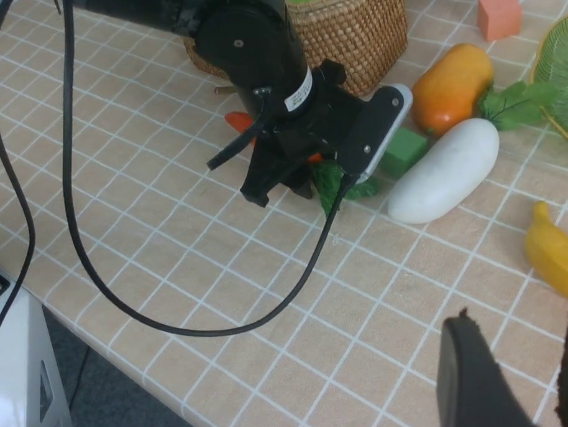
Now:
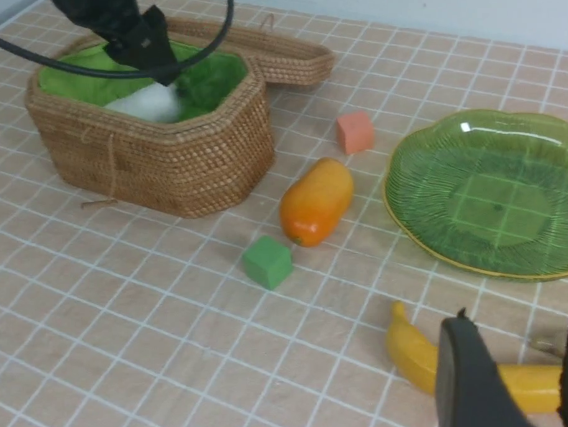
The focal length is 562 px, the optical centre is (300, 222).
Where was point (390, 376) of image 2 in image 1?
[527, 278]
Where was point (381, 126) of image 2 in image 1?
[531, 10]
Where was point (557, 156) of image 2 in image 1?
out of view
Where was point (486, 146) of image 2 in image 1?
out of view
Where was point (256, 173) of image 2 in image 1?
[389, 60]
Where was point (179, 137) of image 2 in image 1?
[311, 17]
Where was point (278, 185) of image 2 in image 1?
[409, 75]
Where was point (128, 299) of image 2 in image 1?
hidden
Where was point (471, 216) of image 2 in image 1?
out of view
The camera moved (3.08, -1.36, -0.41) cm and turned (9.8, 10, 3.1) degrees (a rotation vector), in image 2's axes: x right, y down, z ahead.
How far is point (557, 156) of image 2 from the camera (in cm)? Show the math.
In image 1: out of view, so can't triangulate
Estimated depth: about 63.6 cm
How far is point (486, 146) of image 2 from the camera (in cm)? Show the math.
In image 1: out of view, so can't triangulate
Estimated depth: about 66.3 cm
